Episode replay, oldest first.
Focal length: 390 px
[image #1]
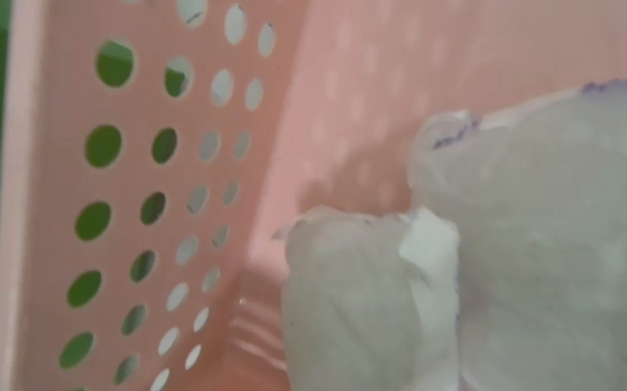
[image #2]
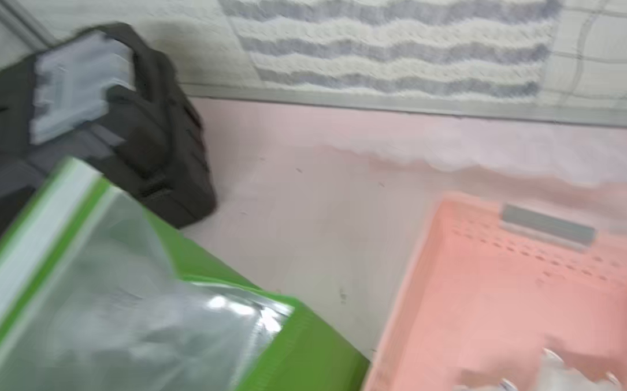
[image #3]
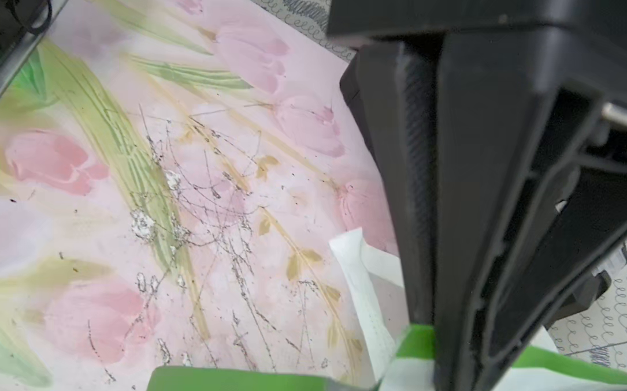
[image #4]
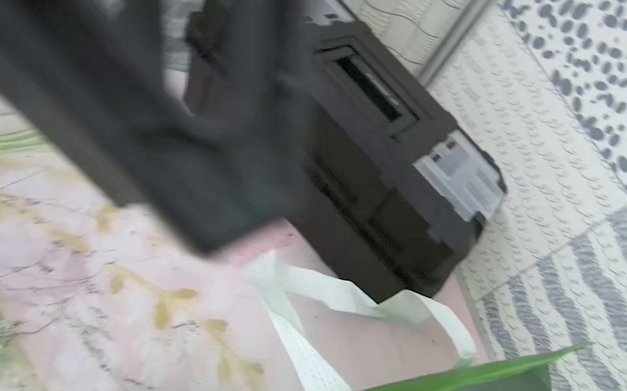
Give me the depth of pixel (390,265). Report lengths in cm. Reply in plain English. By my estimate, pixel (390,265) is 41.4 centimeters from the camera.
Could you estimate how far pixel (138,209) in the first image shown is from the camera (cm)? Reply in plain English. Pixel (138,209) in the first image shown is at a depth of 9.5 centimeters.
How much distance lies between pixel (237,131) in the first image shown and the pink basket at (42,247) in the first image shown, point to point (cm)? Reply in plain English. Pixel (237,131) in the first image shown and the pink basket at (42,247) in the first image shown are 5.8 centimeters apart.
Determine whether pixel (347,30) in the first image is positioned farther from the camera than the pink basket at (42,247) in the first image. yes
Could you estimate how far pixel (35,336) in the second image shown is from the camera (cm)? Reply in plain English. The camera is separated from pixel (35,336) in the second image shown by 23.9 centimeters.
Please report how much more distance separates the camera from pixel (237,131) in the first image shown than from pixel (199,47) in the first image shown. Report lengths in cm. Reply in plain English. Relative to pixel (199,47) in the first image shown, pixel (237,131) in the first image shown is further back by 2.5 centimeters.
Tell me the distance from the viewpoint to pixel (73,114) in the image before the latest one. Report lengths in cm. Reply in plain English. Looking through the camera, pixel (73,114) in the image before the latest one is about 37.7 centimeters away.
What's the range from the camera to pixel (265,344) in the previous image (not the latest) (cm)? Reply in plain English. By my estimate, pixel (265,344) in the previous image (not the latest) is 36.1 centimeters from the camera.
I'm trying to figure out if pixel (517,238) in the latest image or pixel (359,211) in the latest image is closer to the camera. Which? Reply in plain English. The nearer to the camera, of pixel (517,238) in the latest image and pixel (359,211) in the latest image, is pixel (359,211) in the latest image.
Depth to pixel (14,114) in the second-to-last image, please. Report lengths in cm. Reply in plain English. The distance from the camera to pixel (14,114) in the second-to-last image is 35.4 centimeters.
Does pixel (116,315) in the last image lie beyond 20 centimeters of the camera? yes
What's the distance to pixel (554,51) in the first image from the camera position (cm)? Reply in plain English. The range from the camera to pixel (554,51) in the first image is 10.9 centimeters.
